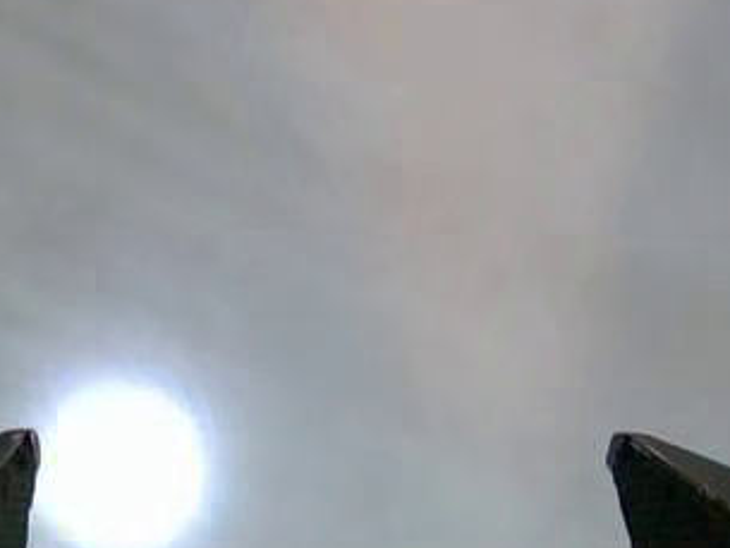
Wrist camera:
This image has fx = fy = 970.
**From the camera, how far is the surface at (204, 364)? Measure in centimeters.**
65

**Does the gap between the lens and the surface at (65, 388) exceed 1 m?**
no

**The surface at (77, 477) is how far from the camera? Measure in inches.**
24

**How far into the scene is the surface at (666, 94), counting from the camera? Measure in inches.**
34

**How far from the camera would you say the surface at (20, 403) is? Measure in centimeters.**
60

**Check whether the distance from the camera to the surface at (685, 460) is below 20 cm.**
yes

